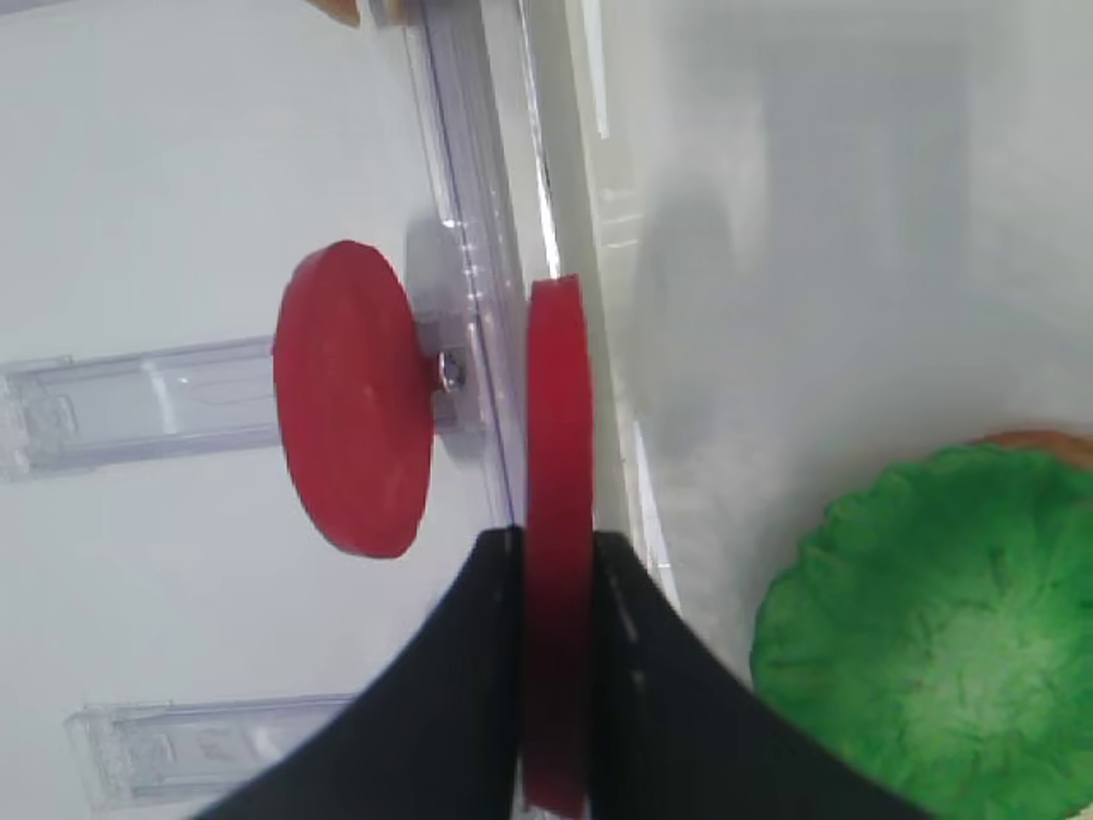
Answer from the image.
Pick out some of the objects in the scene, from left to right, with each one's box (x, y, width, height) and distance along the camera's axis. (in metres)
1. red disc: [273, 241, 161, 316]; 0.197 m
2. red disc: [521, 277, 72, 540]; 0.097 m
3. green bowl: [751, 446, 342, 374]; 0.236 m

